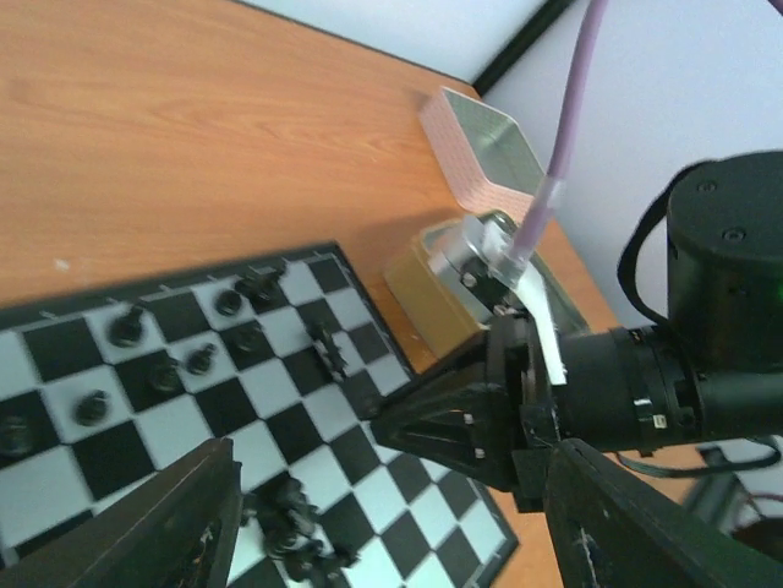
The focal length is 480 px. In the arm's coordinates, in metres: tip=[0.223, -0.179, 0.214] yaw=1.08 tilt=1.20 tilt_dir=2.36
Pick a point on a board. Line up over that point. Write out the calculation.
Board: at (422, 526)
Going straight down, the gripper lands at: (148, 582)
Offset right in the image ≈ 0.162 m
Offset up in the image ≈ 0.047 m
Image right, in the arm's axes = (cos(yaw), sin(yaw)) = (cos(1.08), sin(1.08)) = (0.471, 0.882)
Image up, in the arm's axes = (-sin(yaw), cos(yaw)) = (-0.882, 0.471)
Move = offset right × image right + offset up × image up = 0.162 × (0.471, 0.882) + 0.047 × (-0.882, 0.471) = (0.035, 0.165) m
New position = tip + move = (0.223, -0.179) + (0.035, 0.165) = (0.258, -0.014) m
Length of the move = √(0.035² + 0.165²) = 0.169 m
Lined up already (within 0.02 m)? 0.169 ≥ 0.02, so no
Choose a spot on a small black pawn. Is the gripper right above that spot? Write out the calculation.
Small black pawn: at (126, 330)
Going straight down, the gripper lands at: (148, 582)
Offset right in the image ≈ -0.047 m
Offset up in the image ≈ 0.116 m
Image right, in the arm's axes = (cos(yaw), sin(yaw)) = (cos(1.08), sin(1.08)) = (0.471, 0.882)
Image up, in the arm's axes = (-sin(yaw), cos(yaw)) = (-0.882, 0.471)
Move = offset right × image right + offset up × image up = -0.047 × (0.471, 0.882) + 0.116 × (-0.882, 0.471) = (-0.124, 0.013) m
New position = tip + move = (0.223, -0.179) + (-0.124, 0.013) = (0.099, -0.166) m
Length of the move = √((-0.124)² + 0.013²) = 0.125 m
Lined up (within 0.02 m)? 0.125 ≥ 0.02, so no
